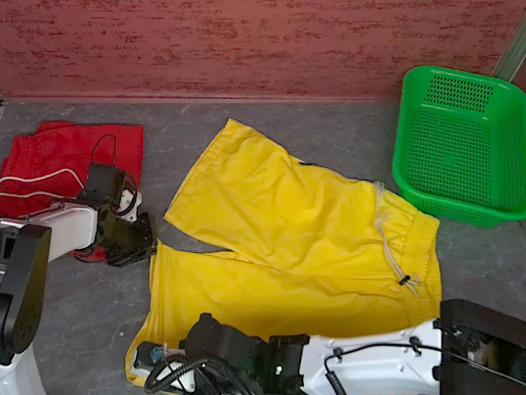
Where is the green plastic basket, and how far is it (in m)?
(465, 152), 1.137 m
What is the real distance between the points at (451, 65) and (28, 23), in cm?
94.5
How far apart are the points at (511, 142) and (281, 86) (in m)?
0.514
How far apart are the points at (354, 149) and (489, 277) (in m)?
0.365
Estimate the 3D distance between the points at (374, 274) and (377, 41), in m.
0.506
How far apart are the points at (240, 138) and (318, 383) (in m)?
0.649
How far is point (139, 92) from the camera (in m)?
1.267
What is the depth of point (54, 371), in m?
0.846
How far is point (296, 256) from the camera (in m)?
0.961
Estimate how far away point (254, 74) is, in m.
1.208
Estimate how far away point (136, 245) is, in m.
0.889
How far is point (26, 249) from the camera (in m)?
0.522
